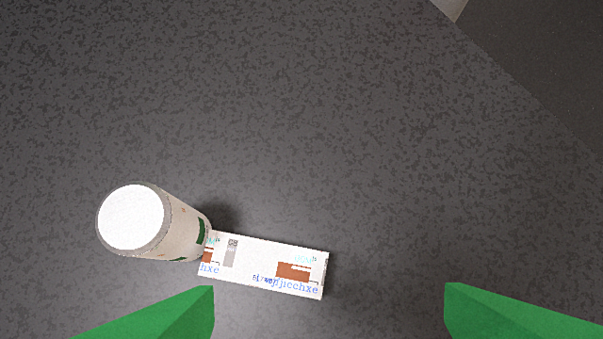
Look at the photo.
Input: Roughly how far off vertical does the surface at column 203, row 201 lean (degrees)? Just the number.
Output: 90
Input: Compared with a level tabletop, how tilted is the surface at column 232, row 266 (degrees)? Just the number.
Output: 0
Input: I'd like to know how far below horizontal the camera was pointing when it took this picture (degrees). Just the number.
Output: 74
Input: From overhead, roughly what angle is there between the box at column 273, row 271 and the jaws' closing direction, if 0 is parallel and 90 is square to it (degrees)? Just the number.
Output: 12
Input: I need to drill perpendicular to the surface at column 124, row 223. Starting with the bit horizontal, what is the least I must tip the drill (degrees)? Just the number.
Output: 90
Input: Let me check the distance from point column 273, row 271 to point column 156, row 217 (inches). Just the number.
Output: 5
